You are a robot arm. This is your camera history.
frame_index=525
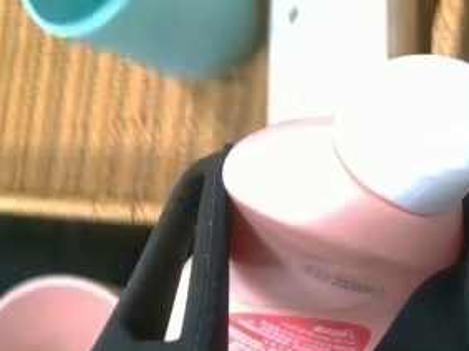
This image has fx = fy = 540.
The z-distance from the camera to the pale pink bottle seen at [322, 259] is ten centimetres.
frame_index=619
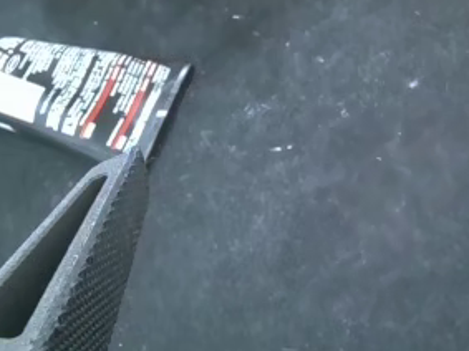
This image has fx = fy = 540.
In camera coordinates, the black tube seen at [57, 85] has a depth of thirty centimetres.
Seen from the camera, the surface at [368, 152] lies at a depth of twenty-five centimetres.
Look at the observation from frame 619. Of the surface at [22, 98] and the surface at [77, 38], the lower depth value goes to the surface at [22, 98].
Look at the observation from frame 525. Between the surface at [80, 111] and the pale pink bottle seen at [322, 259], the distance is thirty centimetres.
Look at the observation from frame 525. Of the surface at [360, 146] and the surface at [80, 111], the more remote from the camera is the surface at [80, 111].
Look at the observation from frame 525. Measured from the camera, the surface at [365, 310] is ten centimetres away.
